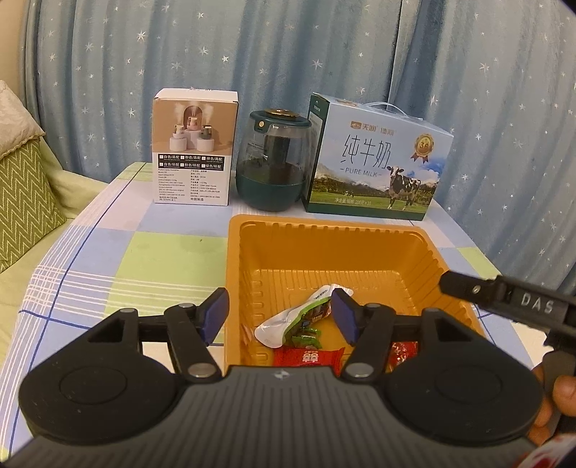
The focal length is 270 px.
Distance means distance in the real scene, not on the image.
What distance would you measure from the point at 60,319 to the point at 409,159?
594mm

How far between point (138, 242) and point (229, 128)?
21.8 cm

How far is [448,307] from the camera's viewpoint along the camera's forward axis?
273 millimetres

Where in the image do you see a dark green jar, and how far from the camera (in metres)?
(273, 162), 0.421 metres

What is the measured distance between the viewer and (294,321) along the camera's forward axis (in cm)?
24.1

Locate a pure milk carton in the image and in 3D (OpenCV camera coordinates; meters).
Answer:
(374, 158), at (0.165, -0.123, 0.446)

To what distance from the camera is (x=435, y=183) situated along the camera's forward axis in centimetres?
49.0

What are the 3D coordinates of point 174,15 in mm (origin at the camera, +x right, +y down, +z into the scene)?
(-313, -620, 555)

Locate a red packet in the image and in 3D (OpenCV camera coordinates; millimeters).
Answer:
(307, 356), at (25, 118, 227)

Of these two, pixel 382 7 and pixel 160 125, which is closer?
pixel 160 125

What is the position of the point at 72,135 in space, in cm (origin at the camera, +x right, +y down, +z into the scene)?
(-89.4, -39.3, 84.2)

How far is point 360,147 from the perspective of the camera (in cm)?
43.2

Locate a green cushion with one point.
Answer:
[21, 201]

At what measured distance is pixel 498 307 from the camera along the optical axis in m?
0.125

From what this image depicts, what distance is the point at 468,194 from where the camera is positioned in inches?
26.51

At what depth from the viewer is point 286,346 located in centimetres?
24.0

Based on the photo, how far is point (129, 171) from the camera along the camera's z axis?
0.522 metres

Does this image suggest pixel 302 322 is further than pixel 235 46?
No

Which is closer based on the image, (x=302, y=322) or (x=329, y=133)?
(x=302, y=322)

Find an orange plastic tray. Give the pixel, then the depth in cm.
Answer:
[324, 230], 32.7 cm

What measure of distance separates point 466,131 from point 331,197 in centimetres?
48.7

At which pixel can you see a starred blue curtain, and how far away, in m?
(288, 46), 0.583 m

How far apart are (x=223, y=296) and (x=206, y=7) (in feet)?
2.560
